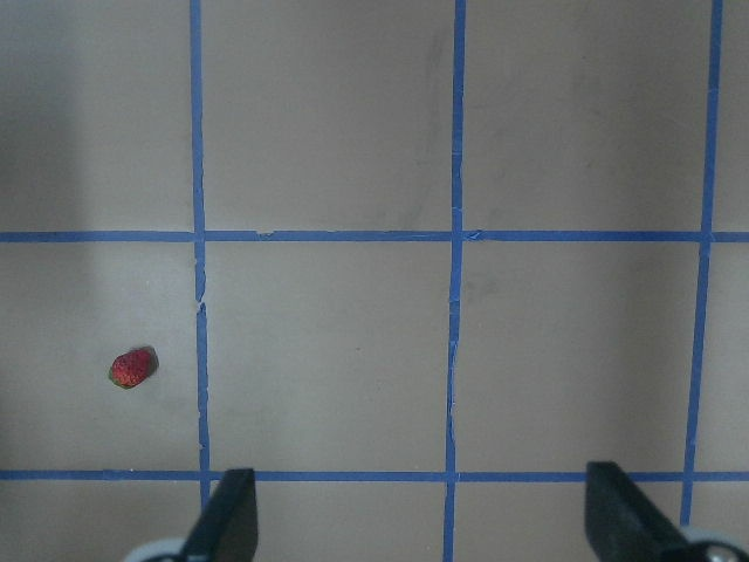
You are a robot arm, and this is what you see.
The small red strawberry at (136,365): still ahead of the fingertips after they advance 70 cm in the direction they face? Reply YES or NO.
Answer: NO
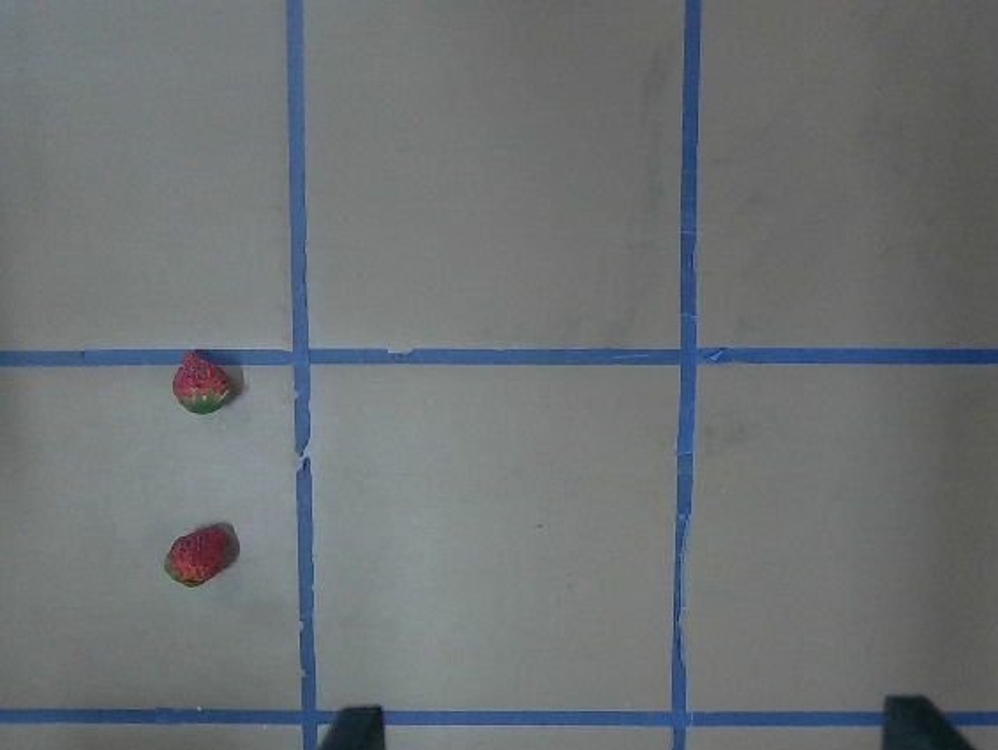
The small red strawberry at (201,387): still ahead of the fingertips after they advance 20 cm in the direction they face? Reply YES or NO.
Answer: YES
